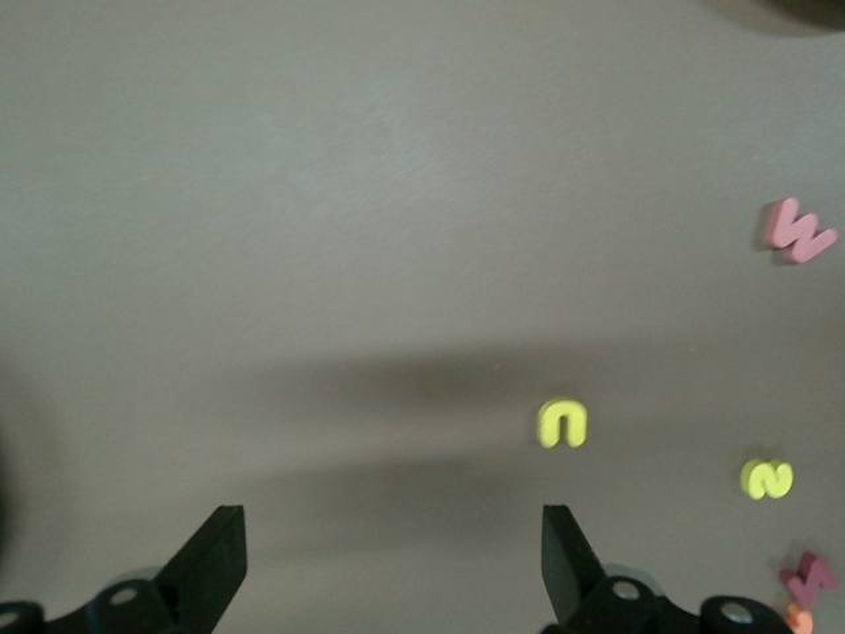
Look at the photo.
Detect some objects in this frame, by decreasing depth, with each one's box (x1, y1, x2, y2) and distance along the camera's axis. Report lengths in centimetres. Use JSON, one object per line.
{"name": "yellow letter", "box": [741, 460, 794, 499], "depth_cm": 27.7}
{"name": "yellow letter", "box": [539, 400, 588, 448], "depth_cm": 26.8}

